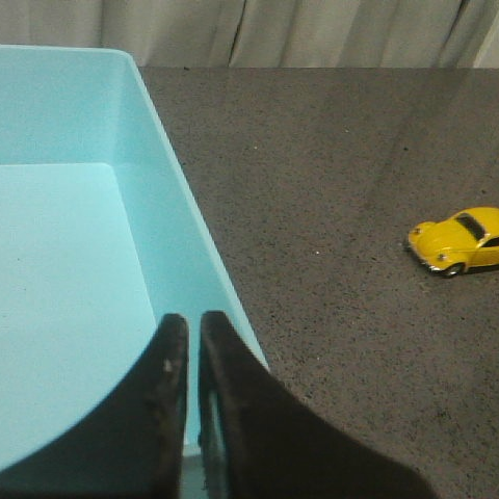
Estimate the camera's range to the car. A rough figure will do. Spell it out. Forty-one centimetres
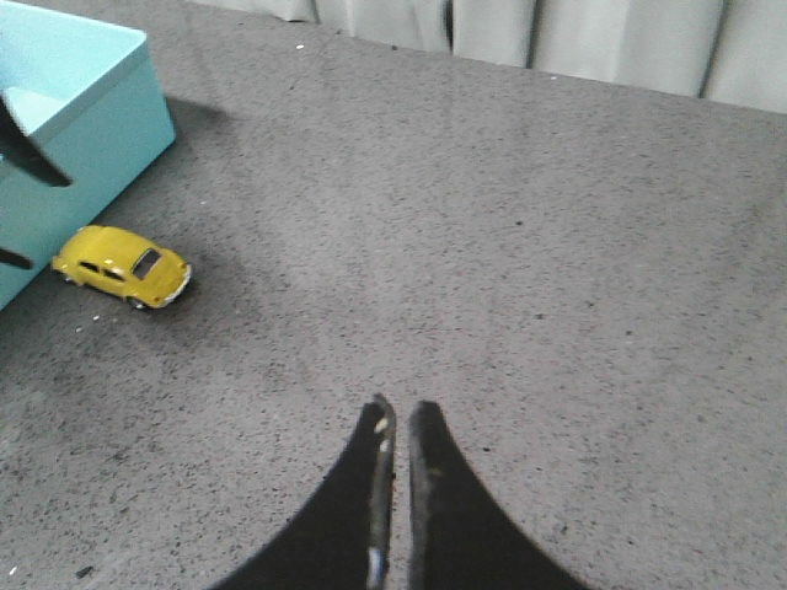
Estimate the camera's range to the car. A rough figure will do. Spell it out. Forty-four centimetres
